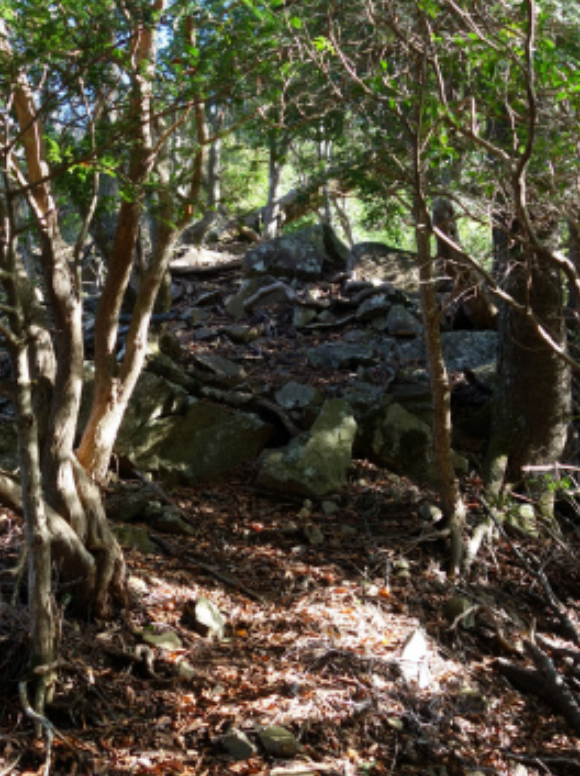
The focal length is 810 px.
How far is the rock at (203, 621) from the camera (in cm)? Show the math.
Edge pixels: (183, 606), (225, 628)
Physical size ≈ 30.0 cm
Size in pixels = √((225 - 183)² + (628 - 606)²) = 47 px
Depth = focal length · physical size / size in pixels = 810 · 30.0 / 47 = 517.0 cm
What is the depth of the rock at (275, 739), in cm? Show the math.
Edge pixels: (256, 741), (299, 741)
Physical size ≈ 21.2 cm
Size in pixels = 299 - 256 = 43 px
Depth = focal length · physical size / size in pixels = 810 · 21.2 / 43 = 399.3 cm
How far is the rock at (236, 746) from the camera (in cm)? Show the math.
Edge pixels: (216, 746), (255, 746)
Physical size ≈ 19.7 cm
Size in pixels = 255 - 216 = 39 px
Depth = focal length · physical size / size in pixels = 810 · 19.7 / 39 = 409.2 cm
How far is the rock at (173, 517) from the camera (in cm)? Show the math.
Edge pixels: (148, 522), (194, 529)
Physical size ≈ 36.4 cm
Size in pixels = √((194 - 148)² + (529 - 522)²) = 47 px
Depth = focal length · physical size / size in pixels = 810 · 36.4 / 47 = 627.3 cm
